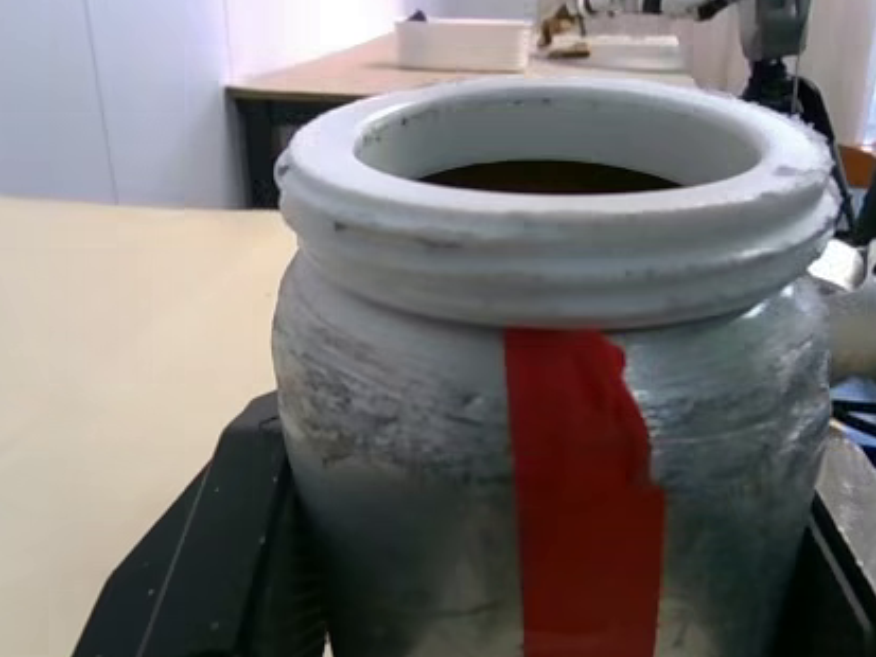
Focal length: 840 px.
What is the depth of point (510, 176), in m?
0.08
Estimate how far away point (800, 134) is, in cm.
6.7
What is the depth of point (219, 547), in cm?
6.5
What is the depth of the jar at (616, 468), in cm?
6.4
